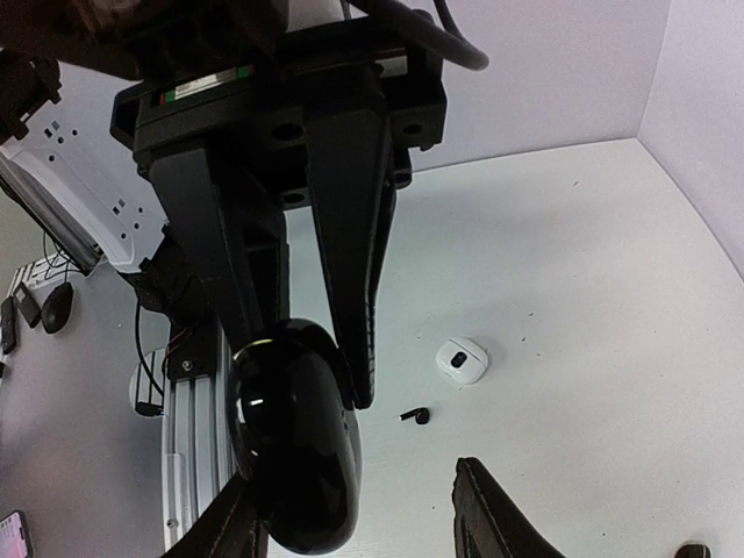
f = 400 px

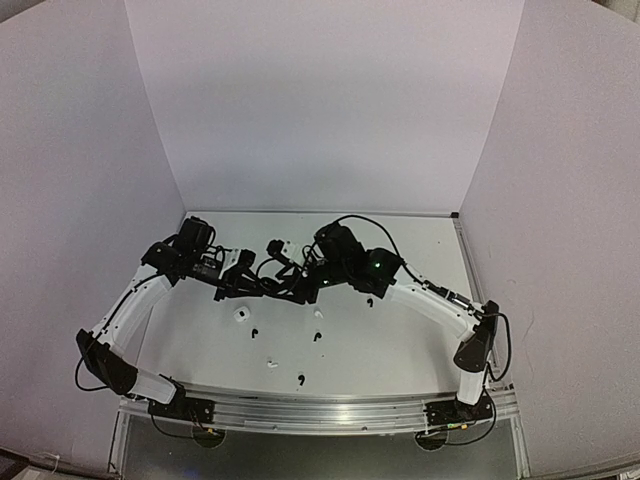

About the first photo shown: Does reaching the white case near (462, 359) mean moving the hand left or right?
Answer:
right
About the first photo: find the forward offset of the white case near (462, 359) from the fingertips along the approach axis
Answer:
roughly 27.0 cm
